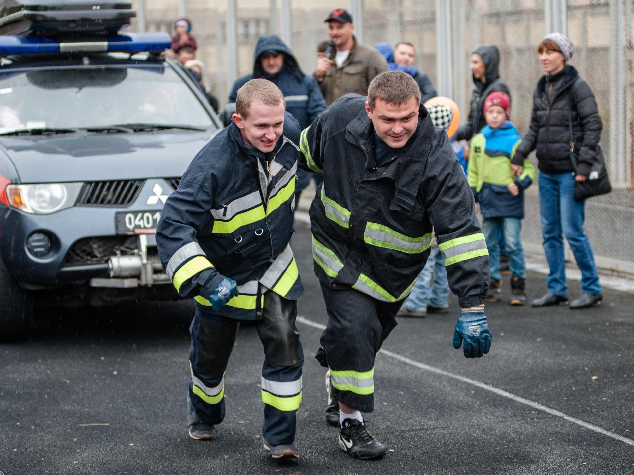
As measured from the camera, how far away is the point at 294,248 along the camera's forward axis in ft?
34.6

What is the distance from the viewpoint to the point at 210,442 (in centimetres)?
459

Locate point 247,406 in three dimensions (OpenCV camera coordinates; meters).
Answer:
(-0.38, 0.94, 5.13)

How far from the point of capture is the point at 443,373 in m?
5.72

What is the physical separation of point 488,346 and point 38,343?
3.70 meters

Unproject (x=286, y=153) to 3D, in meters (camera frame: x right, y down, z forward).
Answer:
(-0.15, -0.40, 4.38)

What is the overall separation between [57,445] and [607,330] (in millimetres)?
4000

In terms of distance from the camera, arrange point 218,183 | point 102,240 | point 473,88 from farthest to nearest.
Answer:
1. point 473,88
2. point 102,240
3. point 218,183

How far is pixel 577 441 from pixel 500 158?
12.1 feet

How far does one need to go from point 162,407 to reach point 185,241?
153cm

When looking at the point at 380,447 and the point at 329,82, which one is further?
the point at 329,82

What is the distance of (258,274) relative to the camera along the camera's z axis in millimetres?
4340

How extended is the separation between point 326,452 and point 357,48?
507 cm

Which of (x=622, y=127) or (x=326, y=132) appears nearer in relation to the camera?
(x=326, y=132)

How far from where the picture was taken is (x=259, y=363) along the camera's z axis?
19.6 ft

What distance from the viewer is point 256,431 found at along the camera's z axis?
4750 millimetres

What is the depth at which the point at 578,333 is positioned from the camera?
21.7ft

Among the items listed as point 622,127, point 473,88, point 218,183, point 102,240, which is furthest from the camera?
point 473,88

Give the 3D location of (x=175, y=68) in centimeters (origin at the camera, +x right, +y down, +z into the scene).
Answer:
(-116, -139, 759)

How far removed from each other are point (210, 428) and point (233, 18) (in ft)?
42.4

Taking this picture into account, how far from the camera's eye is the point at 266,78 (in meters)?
8.00

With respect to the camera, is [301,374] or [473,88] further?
[473,88]

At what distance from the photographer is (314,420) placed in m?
4.90
